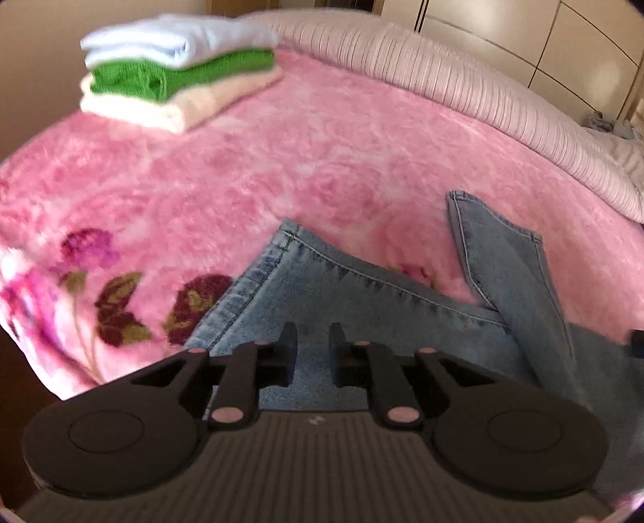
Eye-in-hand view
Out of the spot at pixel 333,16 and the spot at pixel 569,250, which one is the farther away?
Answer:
The spot at pixel 333,16
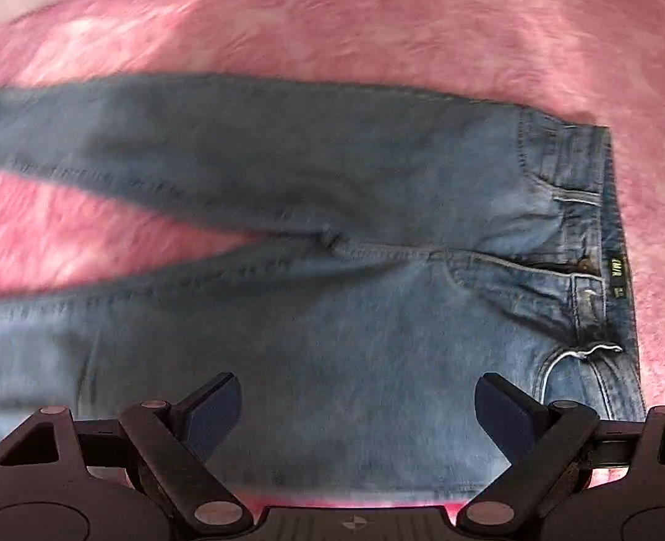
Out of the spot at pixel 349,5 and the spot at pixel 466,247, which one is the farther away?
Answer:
The spot at pixel 349,5
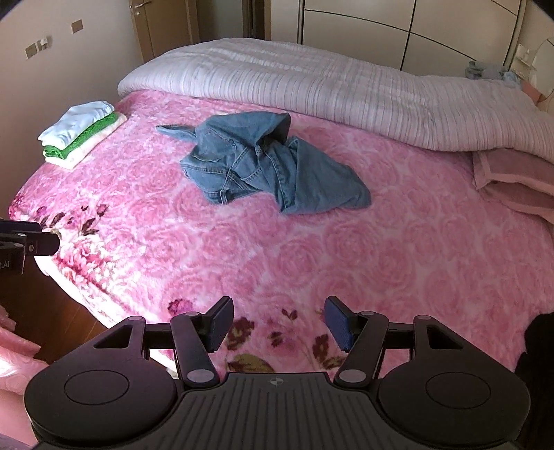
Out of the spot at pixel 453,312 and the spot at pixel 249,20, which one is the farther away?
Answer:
The spot at pixel 249,20
